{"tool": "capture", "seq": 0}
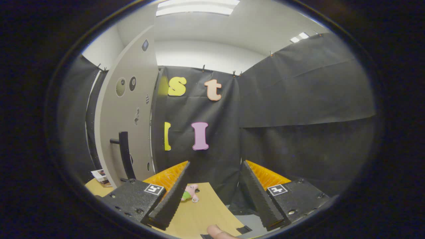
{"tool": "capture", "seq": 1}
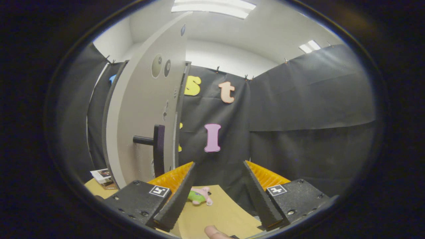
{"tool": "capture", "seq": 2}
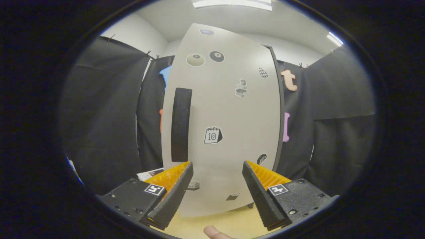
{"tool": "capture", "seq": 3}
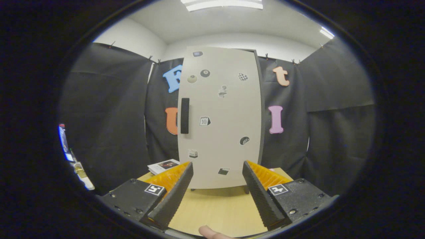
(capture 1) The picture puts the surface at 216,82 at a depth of 1045 millimeters.
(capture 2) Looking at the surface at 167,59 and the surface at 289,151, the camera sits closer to the surface at 289,151.
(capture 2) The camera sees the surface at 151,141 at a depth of 878 millimeters.
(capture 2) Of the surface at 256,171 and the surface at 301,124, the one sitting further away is the surface at 301,124.
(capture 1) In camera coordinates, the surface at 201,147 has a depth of 923 millimeters.
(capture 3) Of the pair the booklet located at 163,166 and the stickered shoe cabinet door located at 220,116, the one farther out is the booklet.
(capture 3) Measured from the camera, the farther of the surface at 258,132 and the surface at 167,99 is the surface at 167,99.
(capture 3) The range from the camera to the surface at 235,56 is 384 millimeters.
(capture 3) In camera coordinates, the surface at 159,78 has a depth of 1067 millimeters.
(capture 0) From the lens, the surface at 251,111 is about 915 millimeters away.
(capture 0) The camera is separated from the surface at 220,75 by 1106 millimeters.
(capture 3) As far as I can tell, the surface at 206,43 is 1146 millimeters from the camera.
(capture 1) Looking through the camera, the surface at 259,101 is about 974 millimeters away.
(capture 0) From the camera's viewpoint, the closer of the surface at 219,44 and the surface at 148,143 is the surface at 148,143.
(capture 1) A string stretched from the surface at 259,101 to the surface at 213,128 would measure 535 millimeters.
